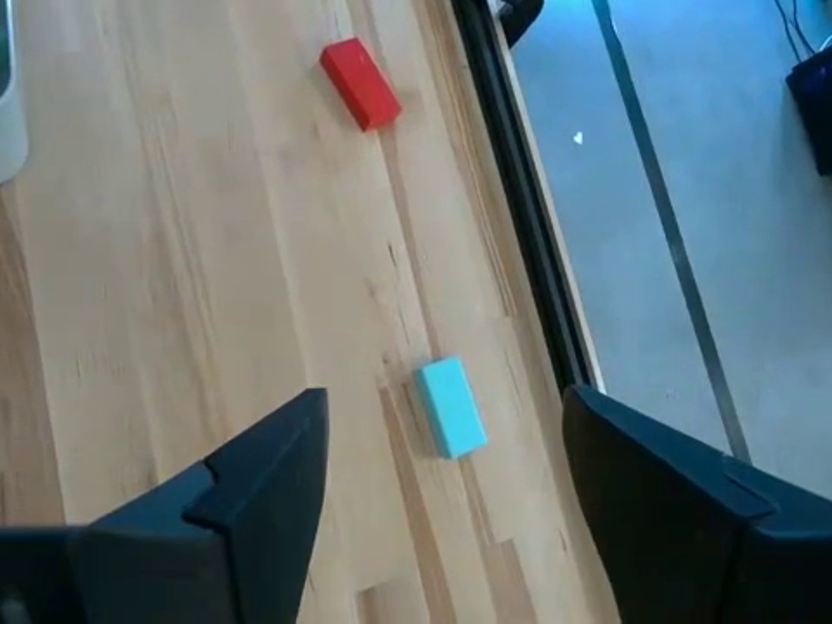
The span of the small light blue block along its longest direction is two inches.
